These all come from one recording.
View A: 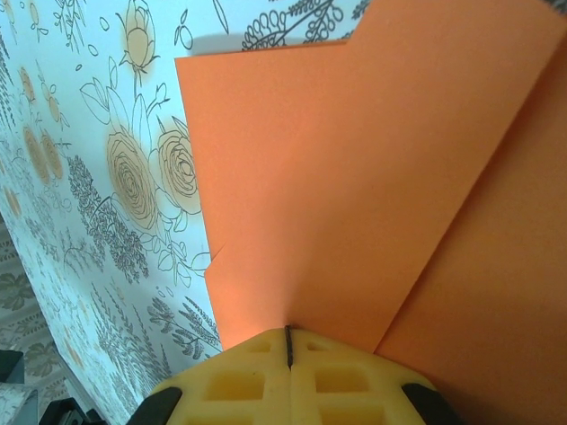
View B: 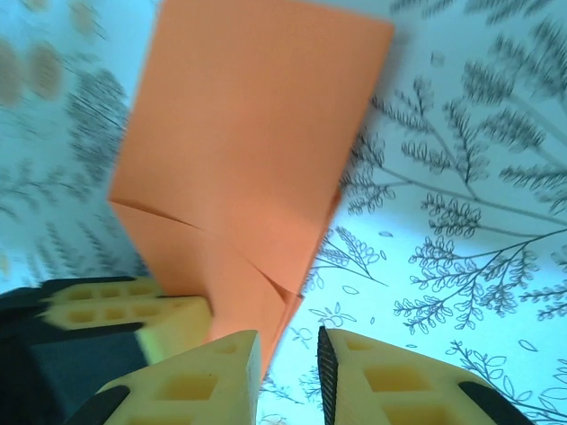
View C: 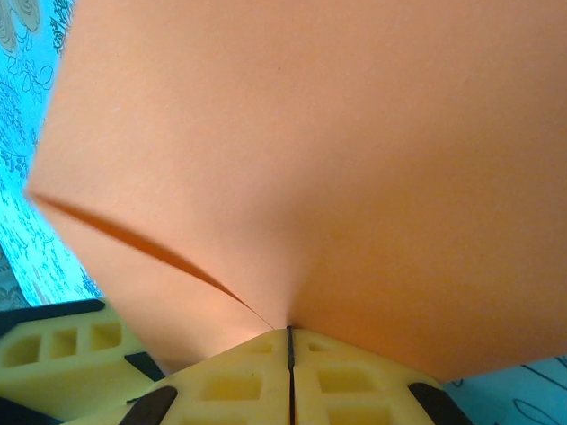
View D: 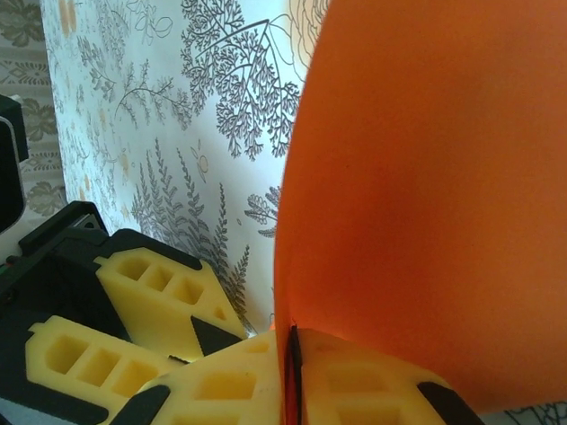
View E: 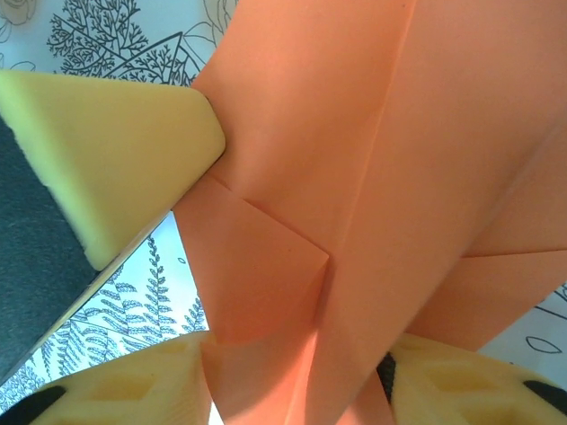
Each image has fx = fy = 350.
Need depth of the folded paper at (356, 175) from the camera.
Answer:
79 millimetres
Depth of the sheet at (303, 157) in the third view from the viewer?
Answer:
66 millimetres
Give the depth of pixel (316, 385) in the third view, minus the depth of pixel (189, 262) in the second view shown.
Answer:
-98 millimetres
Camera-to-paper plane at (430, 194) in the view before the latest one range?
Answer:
72 millimetres
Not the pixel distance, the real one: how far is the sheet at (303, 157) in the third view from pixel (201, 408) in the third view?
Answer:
46 millimetres
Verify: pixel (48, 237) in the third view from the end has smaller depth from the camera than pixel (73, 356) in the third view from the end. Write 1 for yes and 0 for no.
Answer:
0
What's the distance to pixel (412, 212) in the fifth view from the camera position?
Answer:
67 millimetres
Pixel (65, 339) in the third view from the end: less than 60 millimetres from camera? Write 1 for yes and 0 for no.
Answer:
0
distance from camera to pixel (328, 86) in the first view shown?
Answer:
60 millimetres
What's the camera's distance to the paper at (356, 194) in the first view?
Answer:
63 millimetres
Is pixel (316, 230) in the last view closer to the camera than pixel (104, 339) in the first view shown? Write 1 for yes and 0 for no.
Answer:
1
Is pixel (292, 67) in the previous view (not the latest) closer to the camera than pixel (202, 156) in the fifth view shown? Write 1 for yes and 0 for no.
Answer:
0
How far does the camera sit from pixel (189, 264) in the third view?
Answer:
100 millimetres
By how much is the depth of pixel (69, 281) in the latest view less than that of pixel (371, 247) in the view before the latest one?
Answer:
26 millimetres
